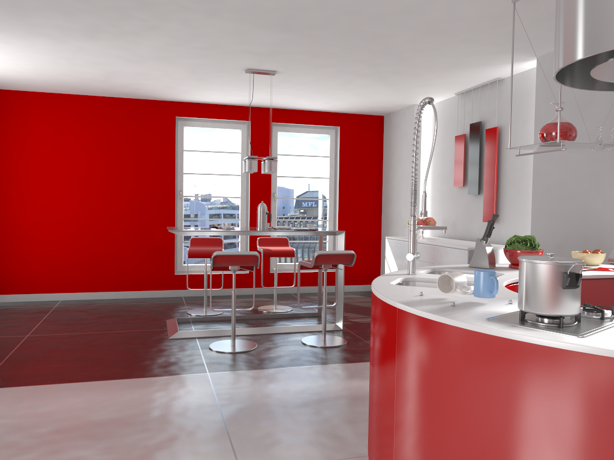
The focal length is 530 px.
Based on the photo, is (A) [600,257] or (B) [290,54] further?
(B) [290,54]

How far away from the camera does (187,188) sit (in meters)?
7.24

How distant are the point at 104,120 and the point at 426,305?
5946 mm

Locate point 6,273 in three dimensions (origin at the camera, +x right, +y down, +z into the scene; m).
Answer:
(-3.70, 0.54, 6.55)

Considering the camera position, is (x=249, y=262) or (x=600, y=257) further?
(x=249, y=262)

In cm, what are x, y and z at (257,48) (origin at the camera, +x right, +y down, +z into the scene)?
(-43, -158, 460)

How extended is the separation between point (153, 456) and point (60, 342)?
2548 millimetres

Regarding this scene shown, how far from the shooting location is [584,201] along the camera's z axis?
4.20 m

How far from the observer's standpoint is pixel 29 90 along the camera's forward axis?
6.50 metres

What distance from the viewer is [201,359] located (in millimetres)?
4264

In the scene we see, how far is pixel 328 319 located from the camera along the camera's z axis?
585cm

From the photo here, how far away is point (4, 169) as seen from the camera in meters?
6.49

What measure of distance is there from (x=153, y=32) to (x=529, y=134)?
3549 mm

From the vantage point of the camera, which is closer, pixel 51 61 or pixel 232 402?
pixel 232 402

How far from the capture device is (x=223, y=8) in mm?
3681

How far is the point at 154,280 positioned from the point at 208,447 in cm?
462

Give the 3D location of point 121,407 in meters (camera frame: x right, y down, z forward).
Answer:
(-1.12, 1.08, 3.22)

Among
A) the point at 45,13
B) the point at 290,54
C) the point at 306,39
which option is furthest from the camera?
the point at 290,54

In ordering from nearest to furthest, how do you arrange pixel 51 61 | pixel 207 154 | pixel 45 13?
pixel 45 13, pixel 51 61, pixel 207 154

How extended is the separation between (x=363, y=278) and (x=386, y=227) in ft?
2.72

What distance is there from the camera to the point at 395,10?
12.0 feet

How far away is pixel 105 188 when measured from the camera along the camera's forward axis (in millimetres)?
6826

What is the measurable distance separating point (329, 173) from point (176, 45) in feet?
11.8
